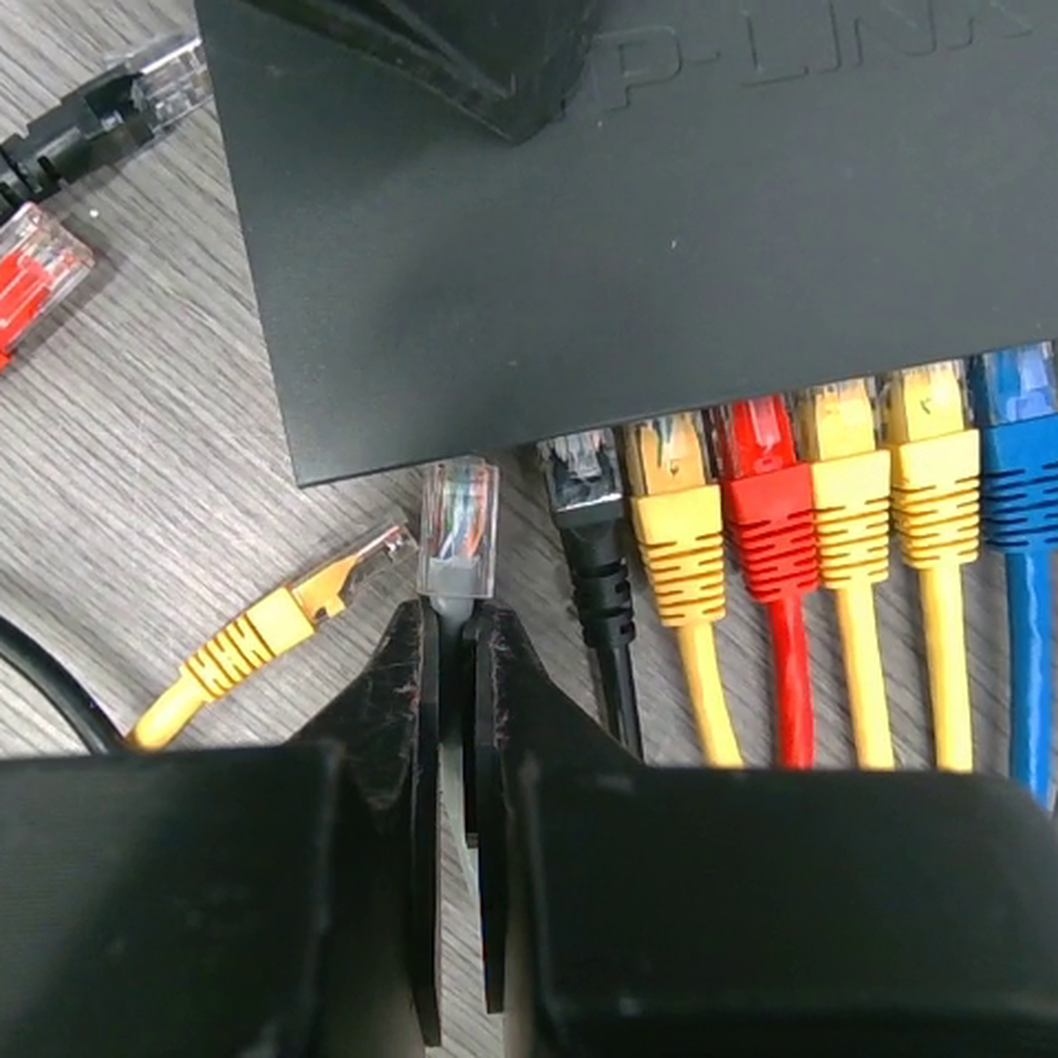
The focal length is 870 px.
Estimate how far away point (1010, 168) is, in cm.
12.5
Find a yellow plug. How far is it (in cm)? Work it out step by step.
Location: (285, 618)
Endpoints: (131, 734), (405, 526)
Span in the image = √((405 − 131)² + (734 − 526)²) = 344 px
True span ≈ 5.7 cm
Depth = focal length × true span ÷ span in the image = 870 × 5.7 ÷ 344 = 14.4 cm
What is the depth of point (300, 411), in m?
0.12
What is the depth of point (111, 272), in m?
0.14
